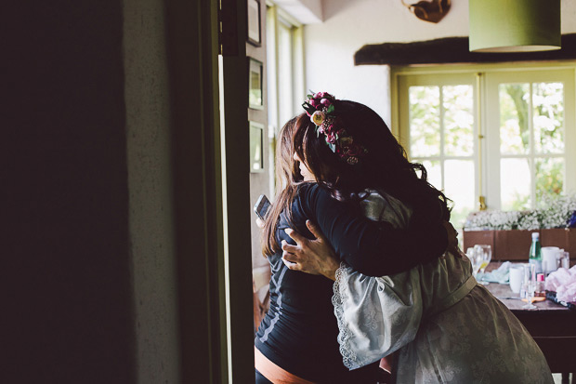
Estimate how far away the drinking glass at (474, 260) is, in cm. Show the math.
Endpoints: (467, 248), (477, 275)
Actual size ≈ 15.2 cm
Apparent size = √((477 − 467)² + (275 − 248)²) = 29 px
Focal length ≈ 620 px
Depth = focal length × actual size / apparent size = 620 × 15.2 / 29 = 325.0 cm
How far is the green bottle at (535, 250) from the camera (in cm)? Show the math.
Endpoints: (535, 232), (536, 273)
Actual size ≈ 22.0 cm
Apparent size = √((536 − 535)² + (273 − 232)²) = 41 px
Depth = focal length × actual size / apparent size = 620 × 22.0 / 41 = 332.7 cm
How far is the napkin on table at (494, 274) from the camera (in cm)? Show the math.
Endpoints: (475, 276), (509, 276)
Actual size ≈ 17.7 cm
Apparent size = 509 − 475 = 34 px
Depth = focal length × actual size / apparent size = 620 × 17.7 / 34 = 322.8 cm
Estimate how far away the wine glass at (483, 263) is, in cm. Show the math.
Endpoints: (480, 244), (482, 281)
Actual size ≈ 19.6 cm
Apparent size = √((482 − 480)² + (281 − 244)²) = 37 px
Depth = focal length × actual size / apparent size = 620 × 19.6 / 37 = 328.4 cm
